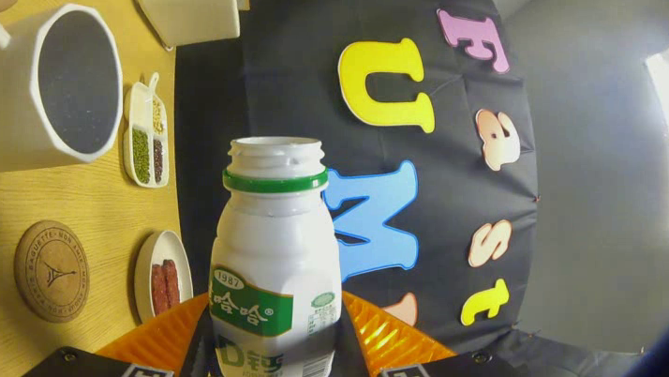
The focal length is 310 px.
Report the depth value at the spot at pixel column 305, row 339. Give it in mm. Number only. 103
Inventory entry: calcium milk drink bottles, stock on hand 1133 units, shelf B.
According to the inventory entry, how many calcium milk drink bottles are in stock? The entry lists 1133 units in stock.
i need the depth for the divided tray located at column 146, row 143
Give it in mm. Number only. 384
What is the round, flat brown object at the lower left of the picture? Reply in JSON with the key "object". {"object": "coaster"}
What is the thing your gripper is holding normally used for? Holding a drink
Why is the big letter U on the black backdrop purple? The big letter U isn't purple; it's yellow.
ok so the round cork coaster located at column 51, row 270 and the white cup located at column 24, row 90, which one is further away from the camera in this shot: round cork coaster
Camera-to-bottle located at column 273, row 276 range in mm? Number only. 95
